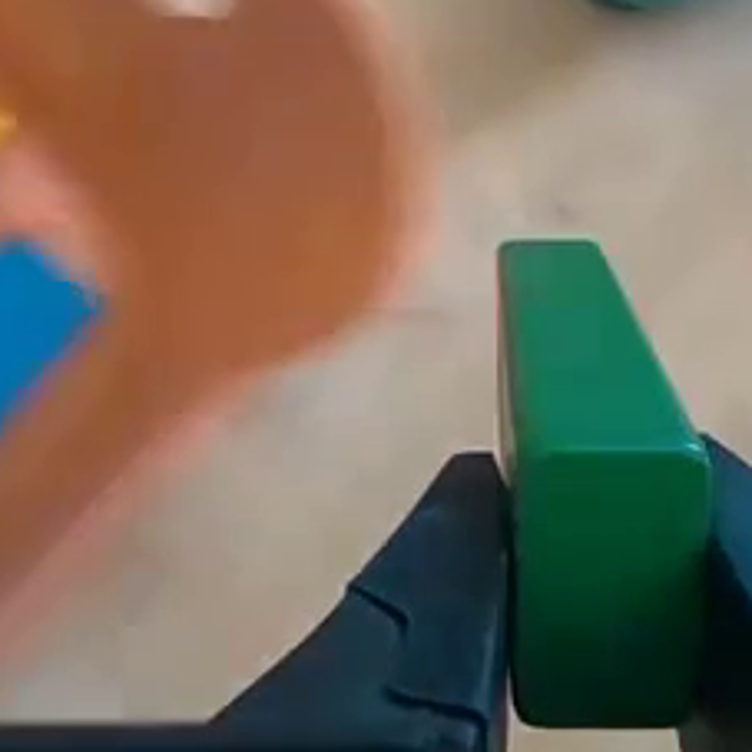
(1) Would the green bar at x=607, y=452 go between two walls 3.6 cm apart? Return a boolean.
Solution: true
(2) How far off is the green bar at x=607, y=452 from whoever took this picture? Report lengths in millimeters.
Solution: 80
